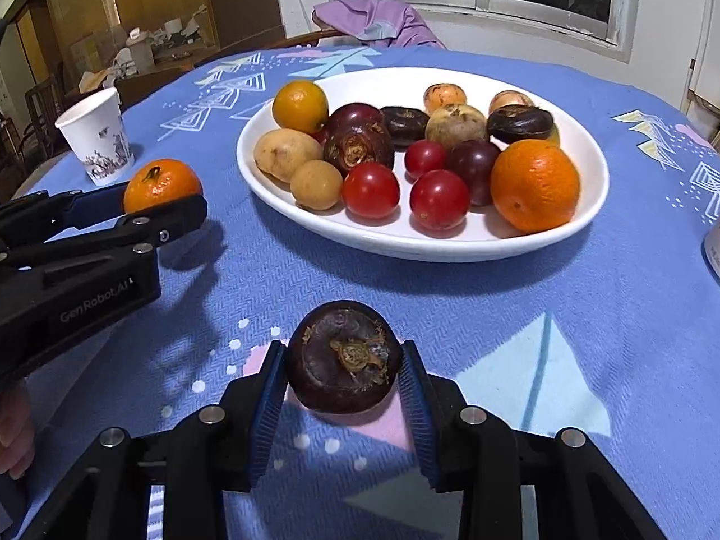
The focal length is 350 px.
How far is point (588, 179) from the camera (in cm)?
17.6
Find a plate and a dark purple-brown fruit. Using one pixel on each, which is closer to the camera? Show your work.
Plate: pixel (384, 84), depth ≈ 29.8 cm
Dark purple-brown fruit: pixel (343, 352), depth ≈ 11.2 cm
Compare the depths: 11.2 < 29.8
Answer: dark purple-brown fruit
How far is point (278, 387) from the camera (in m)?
0.104
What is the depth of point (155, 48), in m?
1.176
